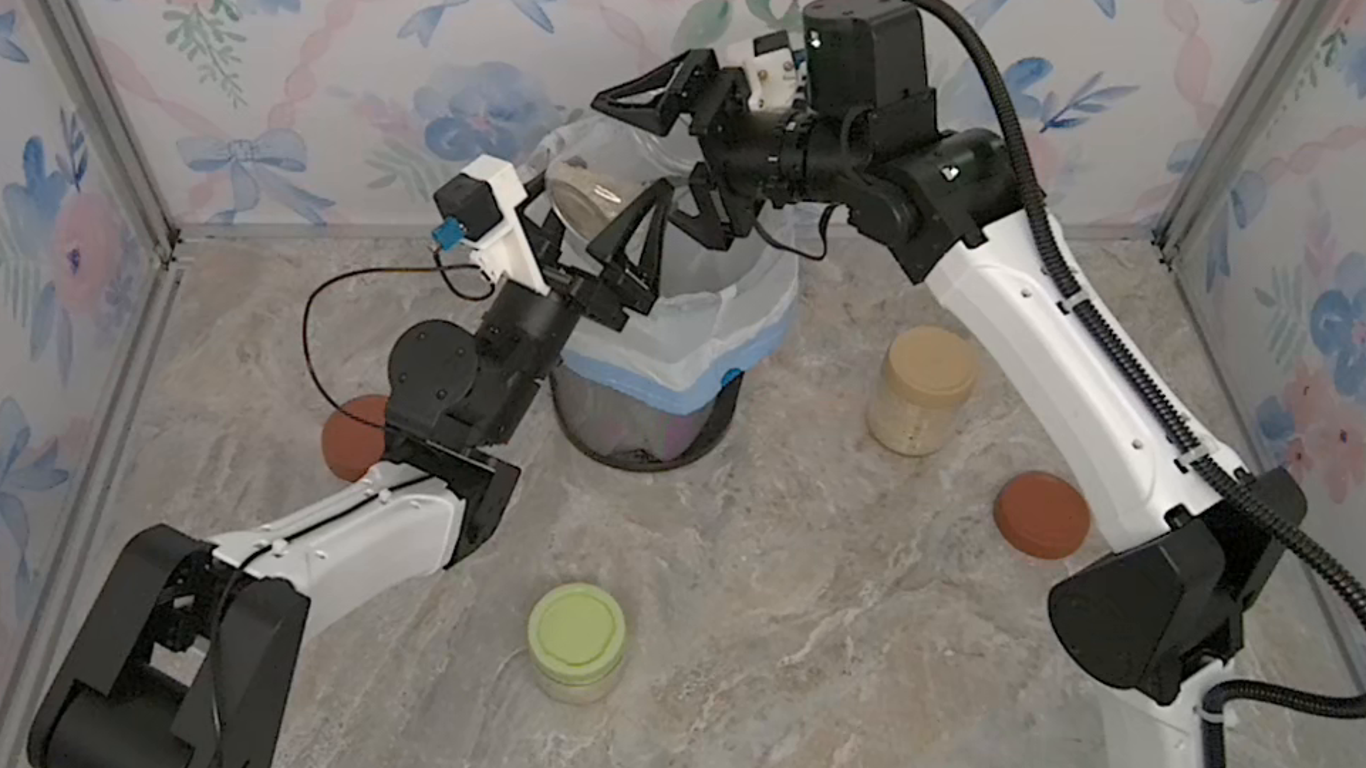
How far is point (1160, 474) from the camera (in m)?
0.523
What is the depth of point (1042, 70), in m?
1.106
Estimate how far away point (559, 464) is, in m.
1.041
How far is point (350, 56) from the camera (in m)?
1.088
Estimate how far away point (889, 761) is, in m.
0.865
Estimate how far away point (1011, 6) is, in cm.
104.8
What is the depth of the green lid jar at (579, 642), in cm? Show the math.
Physical size ≈ 10.1 cm
Endpoints: (579, 579), (579, 706)
Size in the image = 706 - 579 = 127 px
Focal length ≈ 1060 px
Depth = focal length · physical size / size in the image = 1060 · 10.1 / 127 = 84.3 cm
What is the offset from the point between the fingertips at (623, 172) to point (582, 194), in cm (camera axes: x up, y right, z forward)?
-2.0, -2.8, -3.4
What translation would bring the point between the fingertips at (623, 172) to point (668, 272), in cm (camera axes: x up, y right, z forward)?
-7.1, 3.0, -2.6
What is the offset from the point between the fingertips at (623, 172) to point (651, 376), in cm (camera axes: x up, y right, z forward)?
-14.4, 2.4, 10.6
